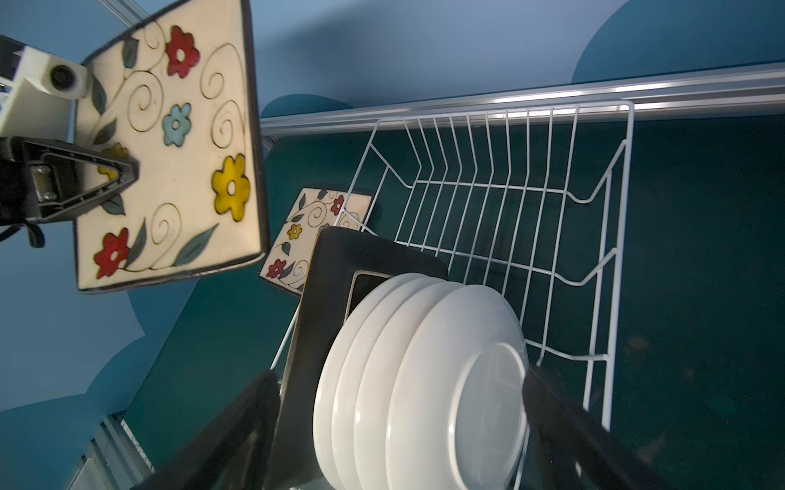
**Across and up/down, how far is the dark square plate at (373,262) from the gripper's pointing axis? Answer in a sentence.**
The in-plane displacement from the gripper axis to the dark square plate at (373,262) amounts to 2.1 cm left and 5.6 cm down.

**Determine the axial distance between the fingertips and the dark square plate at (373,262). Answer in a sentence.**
The approach depth from the fingertips to the dark square plate at (373,262) is about 16.0 cm.

